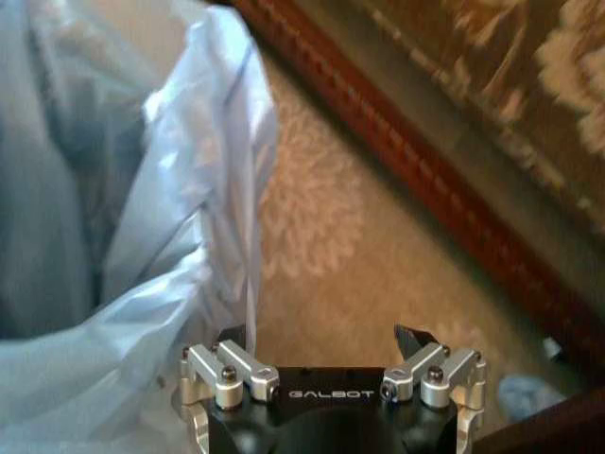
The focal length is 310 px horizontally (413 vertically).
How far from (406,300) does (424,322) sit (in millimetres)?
45

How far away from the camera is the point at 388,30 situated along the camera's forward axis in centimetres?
51.0

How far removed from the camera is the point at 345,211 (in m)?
0.664

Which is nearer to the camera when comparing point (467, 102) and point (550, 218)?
point (467, 102)

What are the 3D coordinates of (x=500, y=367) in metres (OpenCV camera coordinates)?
(0.392, 0.203, 0.613)

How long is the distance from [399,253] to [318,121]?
12.76 inches

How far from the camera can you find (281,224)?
1.876 ft

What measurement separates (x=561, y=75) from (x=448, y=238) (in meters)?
0.382

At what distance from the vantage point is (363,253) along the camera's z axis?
2.047 feet

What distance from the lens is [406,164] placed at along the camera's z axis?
2.084ft

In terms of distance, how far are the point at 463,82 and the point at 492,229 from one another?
0.241 metres

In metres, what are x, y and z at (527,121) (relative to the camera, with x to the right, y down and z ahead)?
(0.319, -0.120, 0.439)

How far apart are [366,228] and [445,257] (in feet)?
0.686

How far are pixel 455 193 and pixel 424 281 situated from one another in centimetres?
15.0

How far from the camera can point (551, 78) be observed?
1.366 feet

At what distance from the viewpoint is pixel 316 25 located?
0.658 metres

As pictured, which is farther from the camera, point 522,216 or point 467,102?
point 522,216

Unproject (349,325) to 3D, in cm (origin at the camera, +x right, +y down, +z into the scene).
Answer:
(7.5, 11.9, 52.4)

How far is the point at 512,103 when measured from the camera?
17.41 inches

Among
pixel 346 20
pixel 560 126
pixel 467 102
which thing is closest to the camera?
pixel 560 126

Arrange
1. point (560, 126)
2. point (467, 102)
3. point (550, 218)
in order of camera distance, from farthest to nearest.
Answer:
point (550, 218) → point (467, 102) → point (560, 126)

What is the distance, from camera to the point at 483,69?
0.451 metres

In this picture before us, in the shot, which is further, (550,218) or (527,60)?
(550,218)
